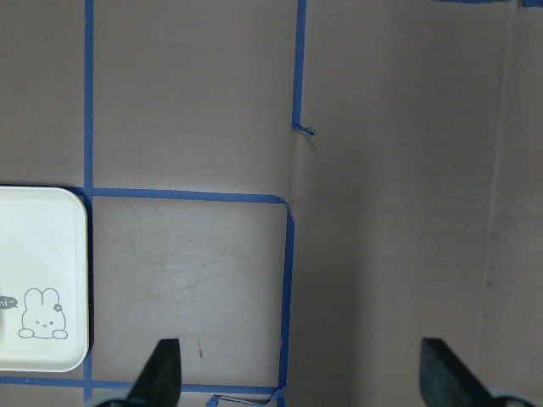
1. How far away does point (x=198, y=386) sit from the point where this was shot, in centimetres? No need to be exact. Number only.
49
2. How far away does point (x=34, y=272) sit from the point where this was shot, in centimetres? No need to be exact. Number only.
47
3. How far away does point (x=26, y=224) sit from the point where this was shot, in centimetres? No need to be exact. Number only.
46
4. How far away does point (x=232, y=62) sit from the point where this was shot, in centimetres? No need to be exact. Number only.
45
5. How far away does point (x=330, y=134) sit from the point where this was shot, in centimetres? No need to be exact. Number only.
46
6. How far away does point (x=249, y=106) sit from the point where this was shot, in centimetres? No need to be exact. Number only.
45
